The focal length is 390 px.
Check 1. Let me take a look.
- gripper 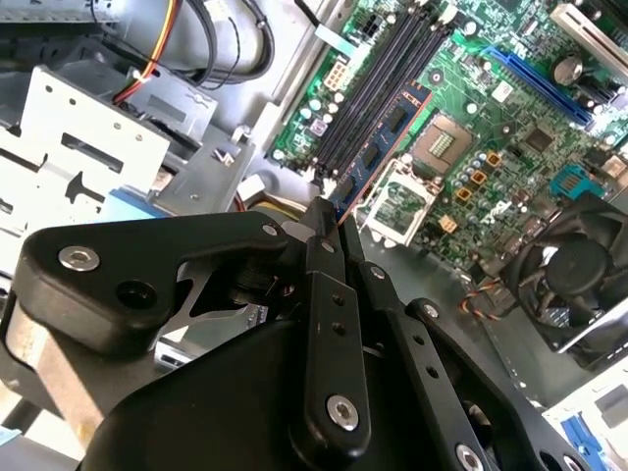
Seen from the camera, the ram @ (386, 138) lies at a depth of 14.3 cm.
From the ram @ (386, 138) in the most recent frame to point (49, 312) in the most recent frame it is 11.6 cm.
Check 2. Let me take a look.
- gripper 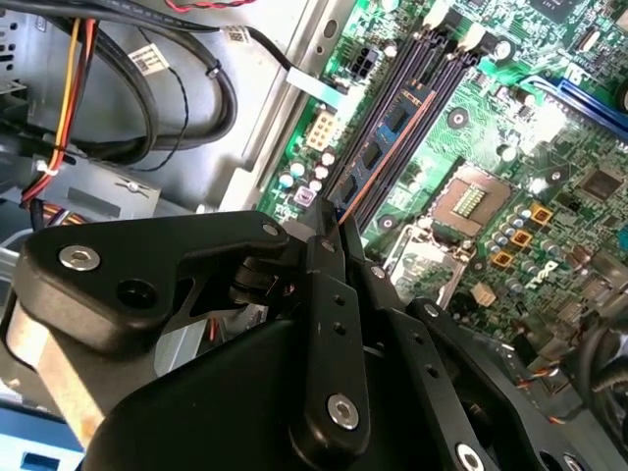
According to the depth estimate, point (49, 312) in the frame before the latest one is 6.5 cm from the camera.
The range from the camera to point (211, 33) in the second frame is 20.5 cm.
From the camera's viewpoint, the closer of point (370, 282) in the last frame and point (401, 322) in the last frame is point (401, 322) in the last frame.
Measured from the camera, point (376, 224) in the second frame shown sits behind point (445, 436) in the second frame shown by 18.6 cm.
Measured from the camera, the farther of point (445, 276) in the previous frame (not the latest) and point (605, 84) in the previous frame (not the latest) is point (445, 276) in the previous frame (not the latest).
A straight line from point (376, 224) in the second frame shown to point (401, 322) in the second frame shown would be 16.0 cm long.
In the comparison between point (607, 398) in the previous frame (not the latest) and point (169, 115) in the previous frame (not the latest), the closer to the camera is point (169, 115) in the previous frame (not the latest).
